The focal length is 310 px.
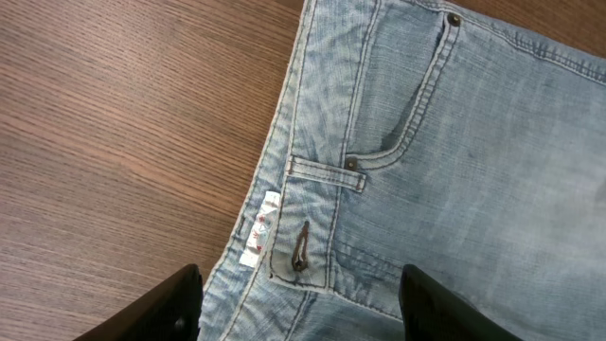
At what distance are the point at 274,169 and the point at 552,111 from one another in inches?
8.50

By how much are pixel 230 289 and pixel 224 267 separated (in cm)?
1.5

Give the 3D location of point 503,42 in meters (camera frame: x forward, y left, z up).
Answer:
(0.217, -0.142, 0.092)

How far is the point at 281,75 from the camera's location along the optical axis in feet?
0.65

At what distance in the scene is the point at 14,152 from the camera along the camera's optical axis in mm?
178

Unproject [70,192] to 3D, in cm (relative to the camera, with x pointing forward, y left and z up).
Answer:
(18.6, 14.2, -1.3)

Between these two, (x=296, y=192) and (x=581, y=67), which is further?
(x=581, y=67)

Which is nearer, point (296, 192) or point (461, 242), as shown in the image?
point (296, 192)

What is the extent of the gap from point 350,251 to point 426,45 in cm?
14.9

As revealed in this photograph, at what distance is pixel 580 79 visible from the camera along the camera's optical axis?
0.23m

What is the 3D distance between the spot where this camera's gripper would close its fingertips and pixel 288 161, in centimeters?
11.0

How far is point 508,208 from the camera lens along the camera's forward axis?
23.5 centimetres

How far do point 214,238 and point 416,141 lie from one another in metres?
0.15

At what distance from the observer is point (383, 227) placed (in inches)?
8.52

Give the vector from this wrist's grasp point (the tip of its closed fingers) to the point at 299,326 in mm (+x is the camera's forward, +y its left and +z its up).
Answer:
(110, 2, -70)

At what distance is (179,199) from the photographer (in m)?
0.20

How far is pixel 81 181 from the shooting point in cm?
18.6

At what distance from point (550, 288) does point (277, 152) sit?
0.825ft

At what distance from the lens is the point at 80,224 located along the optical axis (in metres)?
0.19

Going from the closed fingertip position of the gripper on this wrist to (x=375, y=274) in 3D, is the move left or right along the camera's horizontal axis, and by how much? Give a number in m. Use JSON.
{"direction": "right", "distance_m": 0.052}

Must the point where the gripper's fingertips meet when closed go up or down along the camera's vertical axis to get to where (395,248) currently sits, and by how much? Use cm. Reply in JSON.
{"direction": "down", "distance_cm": 2.2}

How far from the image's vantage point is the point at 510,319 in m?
0.25

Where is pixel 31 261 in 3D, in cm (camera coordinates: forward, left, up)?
(18.7, 16.7, -5.6)

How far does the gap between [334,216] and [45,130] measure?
0.18m
